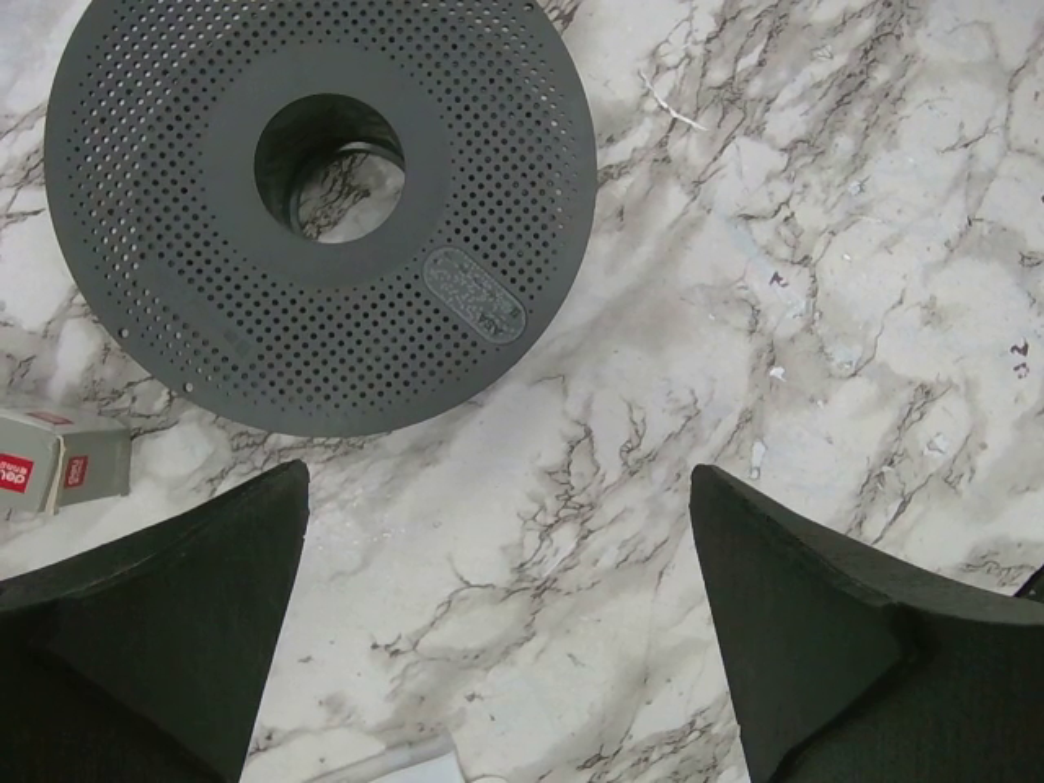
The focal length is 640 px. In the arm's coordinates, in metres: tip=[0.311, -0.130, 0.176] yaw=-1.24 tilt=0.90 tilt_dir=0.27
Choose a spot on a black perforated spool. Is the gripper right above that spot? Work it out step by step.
Black perforated spool: at (193, 106)
Going straight down, the gripper lands at: (490, 446)
Error right in the picture ≈ -0.109 m
Error up in the picture ≈ 0.127 m
Picture right, in the arm's axes = (cos(yaw), sin(yaw)) = (cos(-1.24), sin(-1.24)) = (0.325, -0.946)
Picture up, in the arm's axes = (-sin(yaw), cos(yaw)) = (0.946, 0.325)
Move = error right × picture right + error up × picture up = -0.109 × (0.325, -0.946) + 0.127 × (0.946, 0.325) = (0.085, 0.144) m
Goal = tip + move = (0.311, -0.130) + (0.085, 0.144) = (0.396, 0.014) m
Length of the move = √(0.085² + 0.144²) = 0.167 m
Lined up (within 0.02 m)? 0.167 ≥ 0.02, so no
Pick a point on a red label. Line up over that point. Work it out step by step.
Red label: at (17, 468)
Going straight down, the gripper lands at: (490, 446)
Error right in the picture ≈ -0.180 m
Error up in the picture ≈ -0.005 m
Picture right, in the arm's axes = (cos(yaw), sin(yaw)) = (cos(-1.24), sin(-1.24)) = (0.325, -0.946)
Picture up, in the arm's axes = (-sin(yaw), cos(yaw)) = (0.946, 0.325)
Move = error right × picture right + error up × picture up = -0.180 × (0.325, -0.946) + (-0.005) × (0.946, 0.325) = (-0.063, 0.169) m
Goal = tip + move = (0.311, -0.130) + (-0.063, 0.169) = (0.248, 0.039) m
Length of the move = √((-0.063)² + 0.169²) = 0.180 m
Lined up to begin with (within 0.02 m)? 0.180 ≥ 0.02, so no
